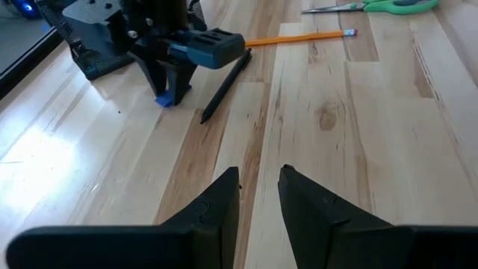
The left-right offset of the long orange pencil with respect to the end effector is 5.6 inches right.
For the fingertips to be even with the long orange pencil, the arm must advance 10.6 inches.
